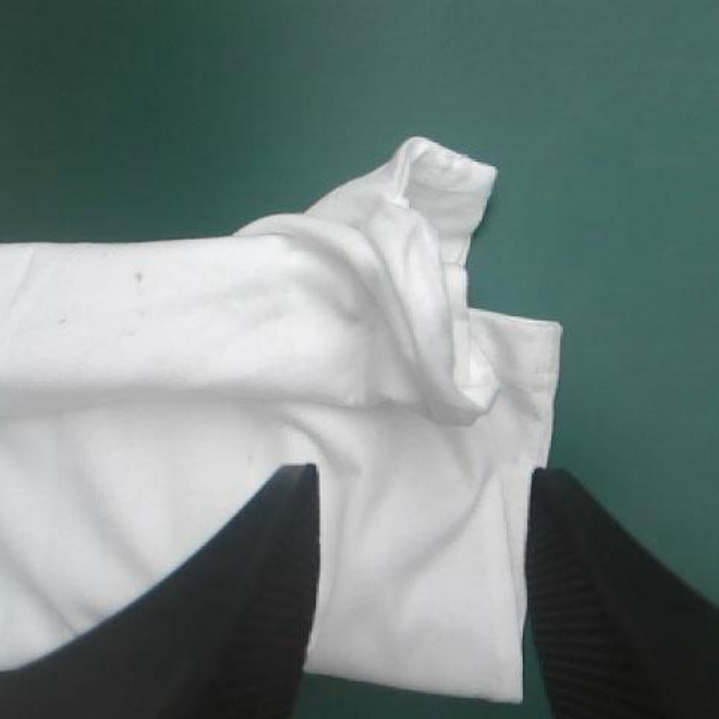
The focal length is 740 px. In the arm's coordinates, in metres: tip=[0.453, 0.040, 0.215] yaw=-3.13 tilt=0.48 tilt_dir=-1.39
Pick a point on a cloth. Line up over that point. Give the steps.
Cloth: at (126, 385)
Spot straight below the gripper: (450, 461)
Error right in the picture ≈ -0.113 m
Error up in the picture ≈ 0.023 m
Picture right, in the arm's axes = (cos(yaw), sin(yaw)) = (cos(-3.13), sin(-3.13)) = (-1.000, -0.012)
Picture up, in the arm's axes = (-sin(yaw), cos(yaw)) = (0.012, -1.000)
Move = error right * picture right + error up * picture up = -0.113 * (-1.000, -0.012) + 0.023 * (0.012, -1.000) = (0.113, -0.022) m
Target = tip + move = (0.453, 0.040) + (0.113, -0.022) = (0.566, 0.018) m
Distance to move = sqrt(0.113^2 + (-0.022)^2) = 0.115 m
Lined up before the move (within 0.02 m)? 0.115 >= 0.02, so no
